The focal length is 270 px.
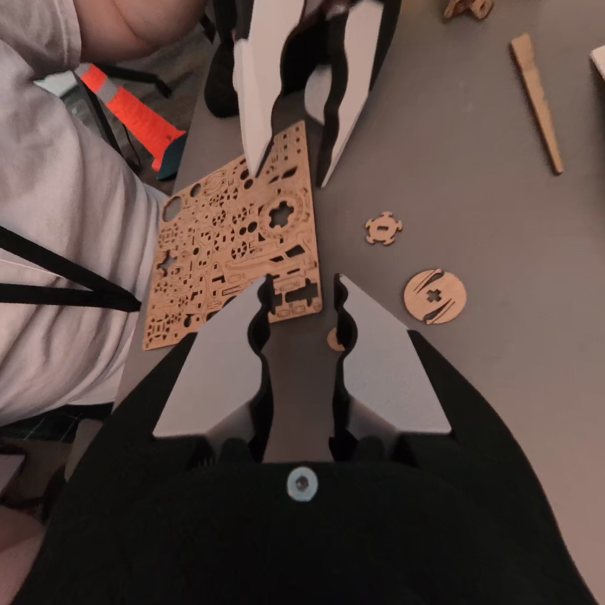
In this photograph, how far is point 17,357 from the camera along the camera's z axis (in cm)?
23.0

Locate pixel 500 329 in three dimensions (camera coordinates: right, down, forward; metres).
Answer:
(0.099, 0.013, 0.131)

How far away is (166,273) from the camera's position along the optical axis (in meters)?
0.263

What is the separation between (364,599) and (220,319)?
3.23 inches

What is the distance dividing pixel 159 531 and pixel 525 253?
6.92 inches

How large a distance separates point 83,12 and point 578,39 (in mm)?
425

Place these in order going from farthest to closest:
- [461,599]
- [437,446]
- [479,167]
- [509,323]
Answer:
[479,167] → [509,323] → [437,446] → [461,599]

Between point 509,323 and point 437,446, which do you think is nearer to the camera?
point 437,446

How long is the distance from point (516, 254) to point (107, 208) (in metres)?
0.352

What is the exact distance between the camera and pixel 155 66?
212.2 centimetres

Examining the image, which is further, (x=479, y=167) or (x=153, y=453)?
(x=479, y=167)

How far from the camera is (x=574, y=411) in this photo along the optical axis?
111 mm

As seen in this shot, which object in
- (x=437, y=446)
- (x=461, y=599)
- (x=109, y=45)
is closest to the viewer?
(x=461, y=599)

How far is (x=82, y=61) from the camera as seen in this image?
0.311m

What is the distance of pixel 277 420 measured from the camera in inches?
6.74

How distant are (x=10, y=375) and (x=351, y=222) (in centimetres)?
31.0

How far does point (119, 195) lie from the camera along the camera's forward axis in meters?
0.291

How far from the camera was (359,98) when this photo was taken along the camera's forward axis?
0.171 m

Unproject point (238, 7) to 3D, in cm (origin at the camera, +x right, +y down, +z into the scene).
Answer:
(-3.0, -14.1, 12.5)

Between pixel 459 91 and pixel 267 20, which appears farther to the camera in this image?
pixel 459 91

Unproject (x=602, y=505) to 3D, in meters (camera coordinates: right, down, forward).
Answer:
(0.116, 0.078, 0.101)

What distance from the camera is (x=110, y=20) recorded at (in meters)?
0.283

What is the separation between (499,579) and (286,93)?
1.069 ft
